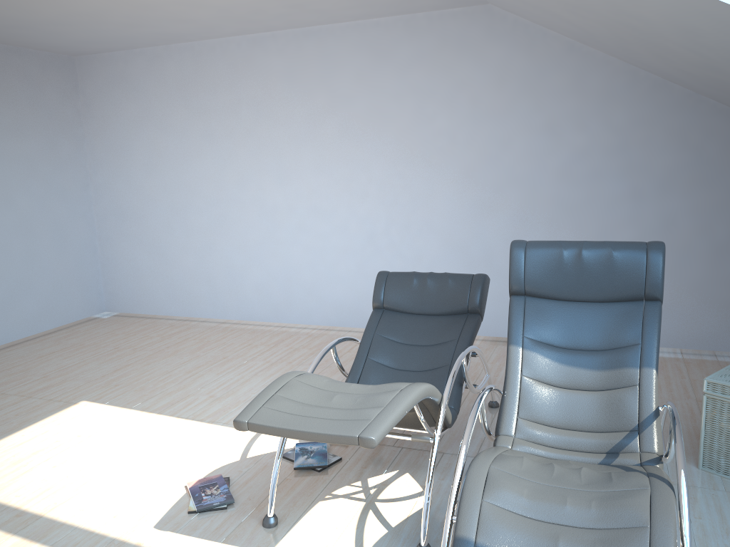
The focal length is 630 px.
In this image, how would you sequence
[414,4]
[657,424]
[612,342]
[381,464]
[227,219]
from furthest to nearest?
[227,219]
[414,4]
[381,464]
[612,342]
[657,424]

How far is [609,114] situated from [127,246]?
5.21 meters

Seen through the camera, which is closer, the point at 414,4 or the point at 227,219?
the point at 414,4

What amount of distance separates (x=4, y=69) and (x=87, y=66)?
940 millimetres

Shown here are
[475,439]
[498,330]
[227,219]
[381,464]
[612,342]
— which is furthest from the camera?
[227,219]

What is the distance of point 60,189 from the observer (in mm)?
6837

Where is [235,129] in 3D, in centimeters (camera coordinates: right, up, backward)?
(-131, 146, -641)

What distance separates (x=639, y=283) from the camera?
119 inches

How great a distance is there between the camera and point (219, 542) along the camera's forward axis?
290 cm

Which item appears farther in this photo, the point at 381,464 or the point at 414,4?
the point at 414,4

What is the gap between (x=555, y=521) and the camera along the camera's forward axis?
6.97 ft

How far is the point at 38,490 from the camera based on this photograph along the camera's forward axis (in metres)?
3.44

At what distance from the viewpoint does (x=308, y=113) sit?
6.09 metres

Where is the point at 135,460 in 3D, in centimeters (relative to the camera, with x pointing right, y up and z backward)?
(-136, -111, -375)

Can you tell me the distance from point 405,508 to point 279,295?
12.3 feet

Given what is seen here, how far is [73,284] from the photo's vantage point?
277 inches

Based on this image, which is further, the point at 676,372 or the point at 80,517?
the point at 676,372

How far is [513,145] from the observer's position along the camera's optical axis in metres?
5.45

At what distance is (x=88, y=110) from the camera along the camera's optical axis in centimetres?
704

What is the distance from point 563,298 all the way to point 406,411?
110cm

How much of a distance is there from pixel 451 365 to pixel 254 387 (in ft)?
6.15

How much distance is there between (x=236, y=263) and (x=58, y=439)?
294 centimetres

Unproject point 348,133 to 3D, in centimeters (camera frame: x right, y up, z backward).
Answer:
(-15, 132, -597)
